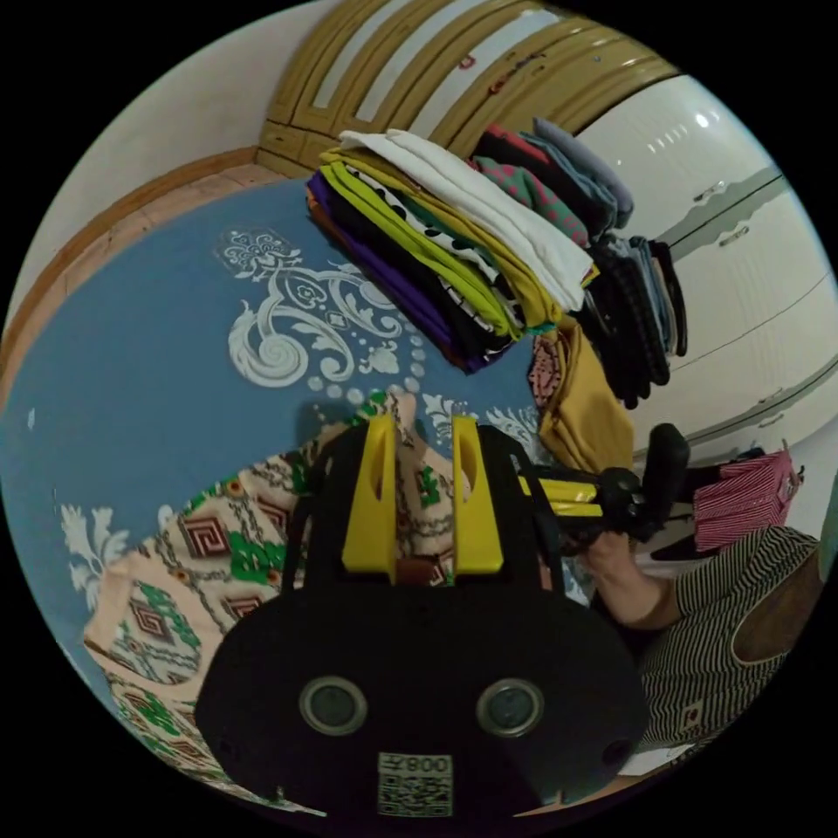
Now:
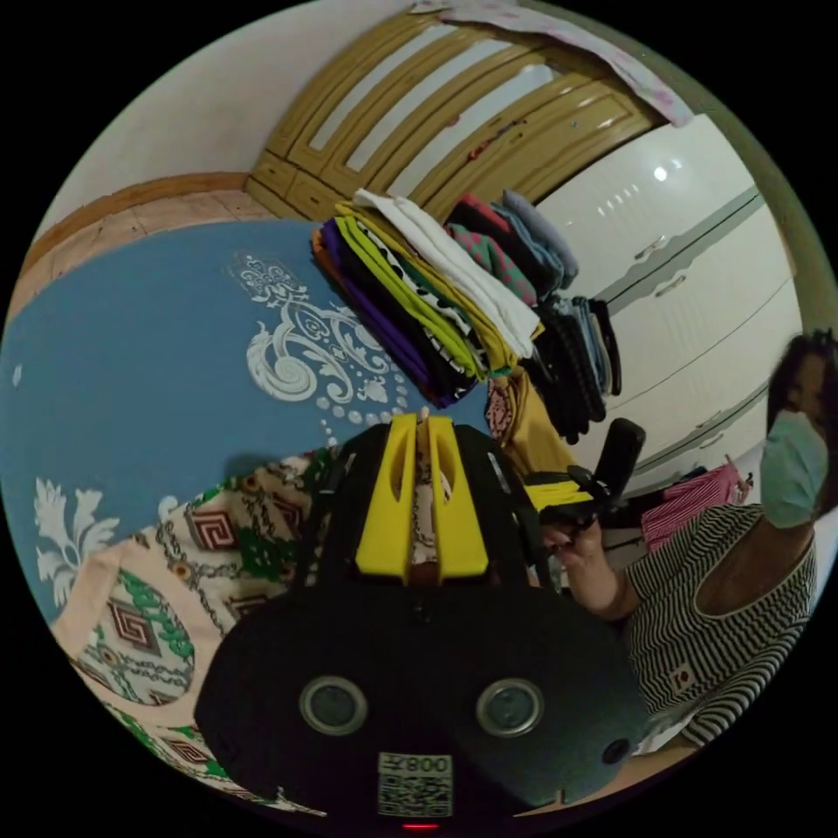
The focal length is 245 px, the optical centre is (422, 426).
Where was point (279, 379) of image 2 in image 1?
[263, 363]
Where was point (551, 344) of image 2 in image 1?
[608, 290]
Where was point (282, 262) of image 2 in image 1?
[272, 227]
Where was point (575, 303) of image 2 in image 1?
[633, 244]
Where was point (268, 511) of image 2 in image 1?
[254, 516]
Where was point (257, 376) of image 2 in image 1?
[239, 364]
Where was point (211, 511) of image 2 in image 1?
[202, 518]
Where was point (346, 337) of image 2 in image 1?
[347, 299]
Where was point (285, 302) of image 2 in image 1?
[274, 272]
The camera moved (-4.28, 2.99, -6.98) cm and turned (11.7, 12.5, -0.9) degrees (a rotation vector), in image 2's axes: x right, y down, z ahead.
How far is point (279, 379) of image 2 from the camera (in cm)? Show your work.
Match in image 1: (263, 363)
Lens distortion: too large to triangulate
Depth ≈ 26.6 cm
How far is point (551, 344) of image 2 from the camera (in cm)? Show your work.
Match in image 1: (608, 290)
Lens distortion: too large to triangulate
Depth ≈ 77.0 cm
